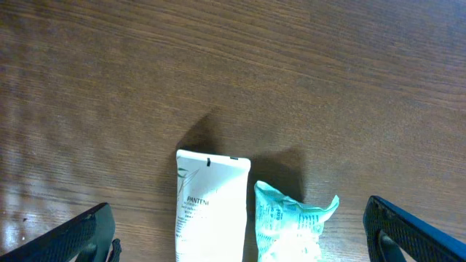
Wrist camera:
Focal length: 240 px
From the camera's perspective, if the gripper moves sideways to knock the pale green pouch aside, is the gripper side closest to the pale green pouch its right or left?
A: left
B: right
B: right
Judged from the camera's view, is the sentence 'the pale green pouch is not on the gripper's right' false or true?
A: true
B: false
B: false
